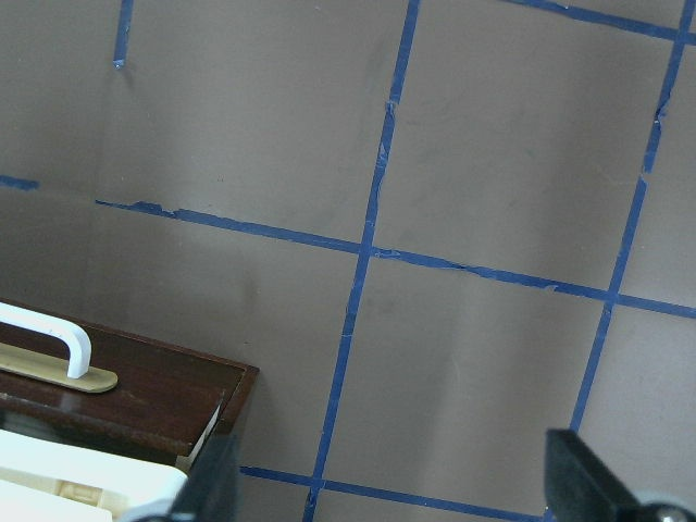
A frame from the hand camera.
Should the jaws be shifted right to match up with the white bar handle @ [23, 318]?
no
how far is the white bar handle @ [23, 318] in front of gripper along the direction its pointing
Around 150 millimeters forward.
